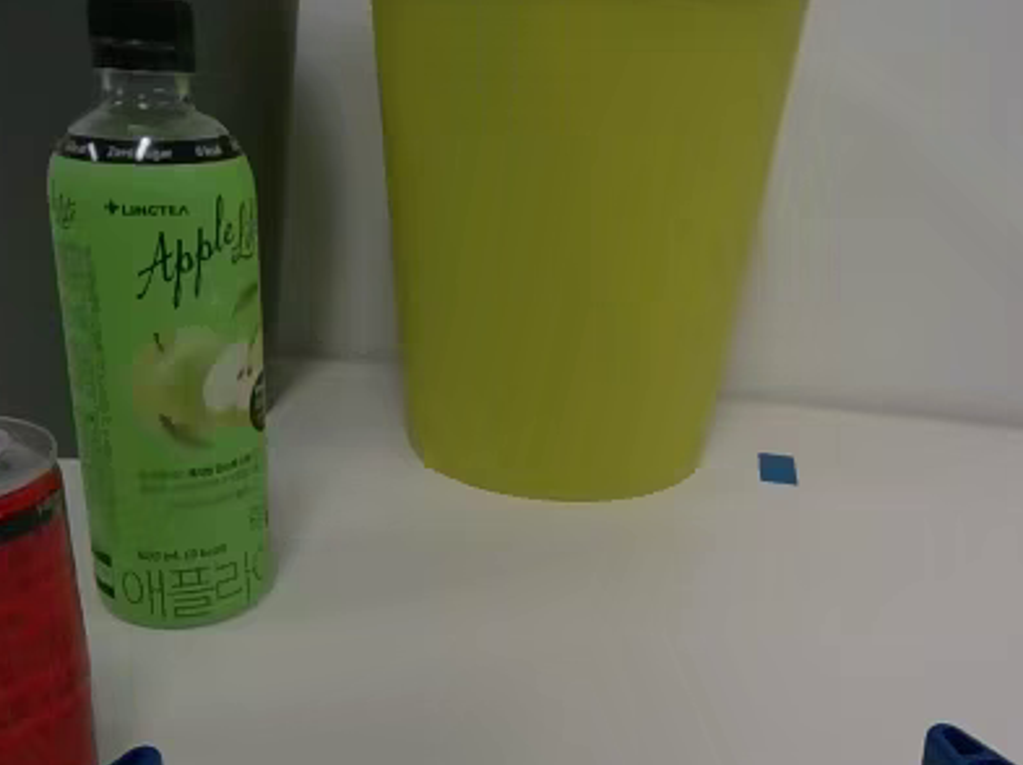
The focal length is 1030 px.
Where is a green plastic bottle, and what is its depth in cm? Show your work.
Pixel: (157, 235)
Opposite edges: (63, 314), (258, 305)
Size in the image = sqrt((258 - 63)^2 + (314 - 305)^2) = 195 px
Physical size ≈ 5.9 cm
Distance from the camera = focal length * physical size / size in the image = 1030 * 5.9 / 195 = 31.2 cm
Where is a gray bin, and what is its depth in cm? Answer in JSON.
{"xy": [3, 37], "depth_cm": 39.9}
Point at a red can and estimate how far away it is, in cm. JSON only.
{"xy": [9, 709], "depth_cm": 24.4}
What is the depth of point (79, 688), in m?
0.266
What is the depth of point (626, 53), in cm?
38.5
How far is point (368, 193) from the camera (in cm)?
60.6
